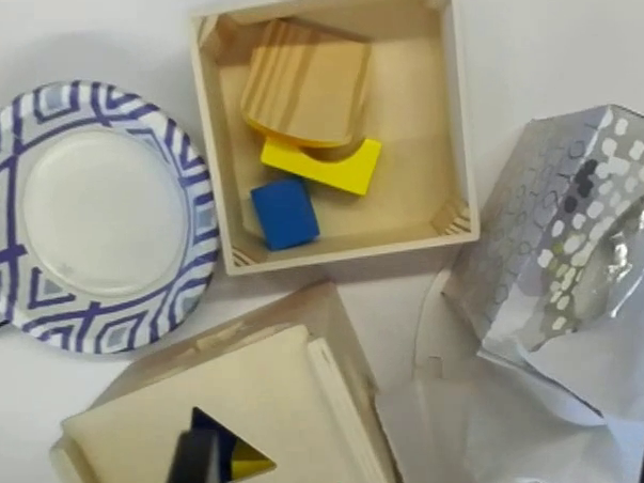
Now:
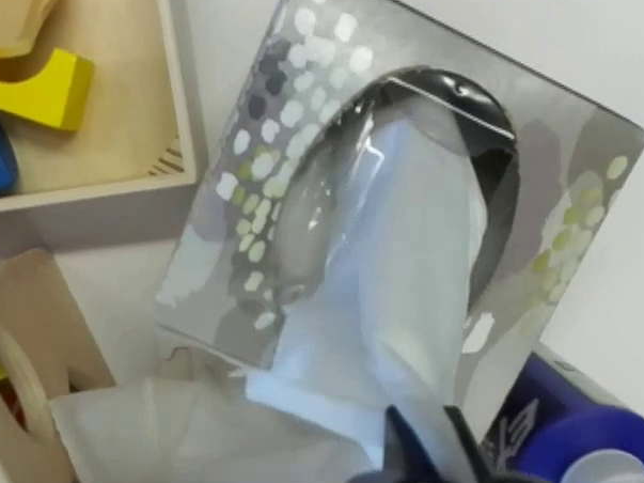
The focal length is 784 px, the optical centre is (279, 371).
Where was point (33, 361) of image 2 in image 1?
[354, 370]
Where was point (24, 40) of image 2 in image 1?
[348, 135]
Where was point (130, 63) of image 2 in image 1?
[408, 141]
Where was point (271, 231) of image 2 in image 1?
[574, 289]
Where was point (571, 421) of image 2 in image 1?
out of view
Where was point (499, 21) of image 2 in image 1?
out of view
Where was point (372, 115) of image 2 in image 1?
out of view
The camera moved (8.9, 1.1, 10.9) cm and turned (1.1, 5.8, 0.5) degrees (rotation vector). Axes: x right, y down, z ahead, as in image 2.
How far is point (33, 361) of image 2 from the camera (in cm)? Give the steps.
In image 1: (354, 370)
Lens distortion: small
Without the rotation = (354, 370) rotated by (-1.1, -5.8, -0.5) degrees = (274, 385)
Shift in x = 274 - 33 = 241 px
Pixels from centre = 274 - 279 = -5 px
Depth = (focal length * move right - pixels from centre * move ahead) / shift = (784 * 8.9 - (-5) * 10.9) / 241 = (6977.6 - (-54.5)) / 241 = 7032.1 / 241 = 29.2 cm
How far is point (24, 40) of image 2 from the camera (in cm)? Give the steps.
In image 1: (348, 135)
Lens distortion: small
Without the rotation = (348, 135) rotated by (-1.1, -5.8, -0.5) degrees = (266, 152)
Shift in x = 266 - 24 = 242 px
Pixels from centre = 266 - 279 = -13 px
Depth = (focal length * move right - pixels from centre * move ahead) / shift = (784 * 8.9 - (-13) * 10.9) / 242 = (6977.6 - (-141.7)) / 242 = 7119.3 / 242 = 29.4 cm
